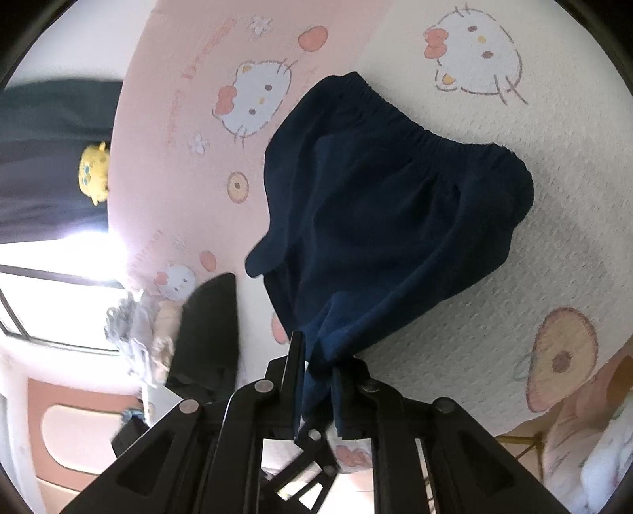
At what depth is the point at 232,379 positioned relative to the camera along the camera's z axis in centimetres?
44.0

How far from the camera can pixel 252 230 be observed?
44.3 centimetres

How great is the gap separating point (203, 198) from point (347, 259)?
475mm

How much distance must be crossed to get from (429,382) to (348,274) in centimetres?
10.0

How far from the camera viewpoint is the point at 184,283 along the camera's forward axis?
0.712m

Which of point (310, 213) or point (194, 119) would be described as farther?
point (194, 119)

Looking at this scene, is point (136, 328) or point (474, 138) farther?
point (136, 328)

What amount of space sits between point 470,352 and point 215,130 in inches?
21.93

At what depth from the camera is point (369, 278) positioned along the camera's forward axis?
0.171 metres

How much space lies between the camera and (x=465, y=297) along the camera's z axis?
0.130 meters

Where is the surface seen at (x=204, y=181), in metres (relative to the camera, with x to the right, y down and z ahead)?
(-0.254, -0.207, 0.498)

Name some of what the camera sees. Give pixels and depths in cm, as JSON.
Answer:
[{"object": "shorts", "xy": [388, 205], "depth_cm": 16.4}, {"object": "black garment", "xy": [206, 332], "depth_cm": 44.9}]

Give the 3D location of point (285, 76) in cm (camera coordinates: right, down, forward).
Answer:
(-5.7, -36.8, 35.4)

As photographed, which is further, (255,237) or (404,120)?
(255,237)

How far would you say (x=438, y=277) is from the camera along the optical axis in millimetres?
109

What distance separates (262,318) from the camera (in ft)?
1.203

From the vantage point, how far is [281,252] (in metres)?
0.271

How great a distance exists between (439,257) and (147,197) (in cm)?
69.8
